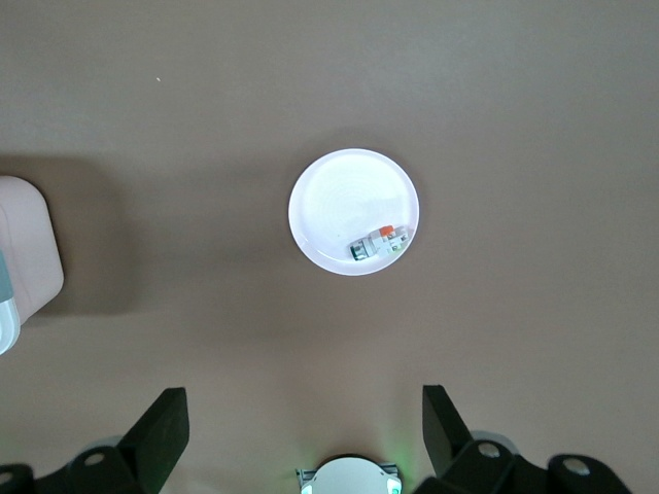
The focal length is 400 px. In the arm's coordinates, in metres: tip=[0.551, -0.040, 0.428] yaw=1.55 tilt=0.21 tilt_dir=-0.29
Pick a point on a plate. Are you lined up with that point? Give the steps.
Plate: at (353, 192)
Going straight down, the gripper lands at: (337, 195)
Gap right in the image ~ 0.023 m
Gap up in the image ~ 0.003 m
Image right, in the arm's axes = (cos(yaw), sin(yaw)) = (cos(1.55), sin(1.55)) = (0.021, 1.000)
Image up, in the arm's axes = (-sin(yaw), cos(yaw)) = (-1.000, 0.021)
Move = gap right * image right + gap up * image up = 0.023 * (0.021, 1.000) + 0.003 * (-1.000, 0.021) = (-0.003, 0.023) m
Goal = tip + move = (0.551, -0.040) + (-0.003, 0.023) = (0.548, -0.017) m
Distance to move = sqrt((-0.003)**2 + 0.023**2) = 0.023 m
Lined up (within 0.02 m)? 0.023 >= 0.02, so no
